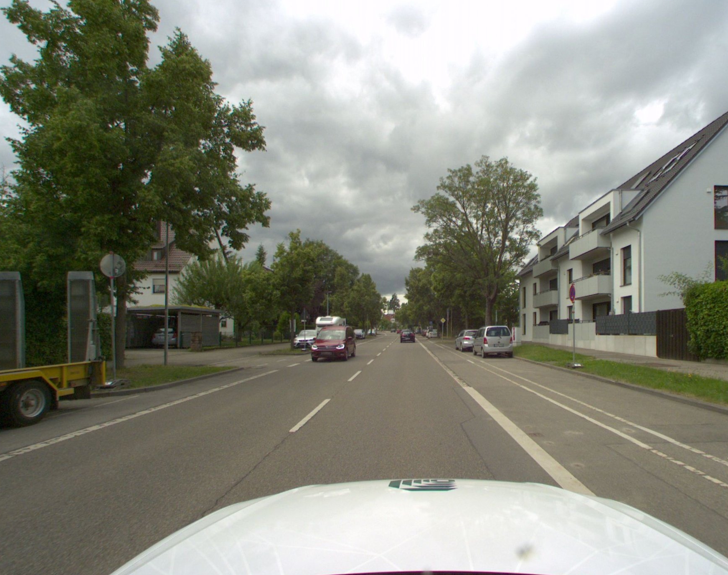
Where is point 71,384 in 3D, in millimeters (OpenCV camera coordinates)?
(-5650, 1918, 8637)

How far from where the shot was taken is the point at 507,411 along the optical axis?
271 inches

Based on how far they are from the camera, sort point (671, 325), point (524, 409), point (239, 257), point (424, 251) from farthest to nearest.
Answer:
point (239, 257), point (424, 251), point (671, 325), point (524, 409)

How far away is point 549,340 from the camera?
103ft

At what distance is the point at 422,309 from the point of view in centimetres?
7742

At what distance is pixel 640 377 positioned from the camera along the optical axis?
9545mm

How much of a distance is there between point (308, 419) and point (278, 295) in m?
20.3

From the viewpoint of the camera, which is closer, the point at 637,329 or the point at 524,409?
the point at 524,409

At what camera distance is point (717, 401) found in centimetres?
649

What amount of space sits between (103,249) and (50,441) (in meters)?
7.62

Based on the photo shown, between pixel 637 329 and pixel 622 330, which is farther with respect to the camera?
pixel 622 330

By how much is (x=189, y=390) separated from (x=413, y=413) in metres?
6.83

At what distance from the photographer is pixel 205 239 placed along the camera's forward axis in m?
16.7

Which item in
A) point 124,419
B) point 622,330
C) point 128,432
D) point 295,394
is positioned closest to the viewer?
point 128,432

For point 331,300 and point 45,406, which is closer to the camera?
point 45,406

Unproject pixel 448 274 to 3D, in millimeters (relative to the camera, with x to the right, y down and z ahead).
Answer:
(7905, -1194, 36768)

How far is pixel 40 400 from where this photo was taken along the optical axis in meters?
7.78

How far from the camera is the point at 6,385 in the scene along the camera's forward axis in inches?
279

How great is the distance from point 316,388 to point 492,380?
5.00m

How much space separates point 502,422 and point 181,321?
25490mm

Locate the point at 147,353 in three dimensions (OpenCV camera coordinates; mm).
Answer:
(-11916, 3771, 24242)

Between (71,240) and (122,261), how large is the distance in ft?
8.85

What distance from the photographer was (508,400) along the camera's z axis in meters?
7.98
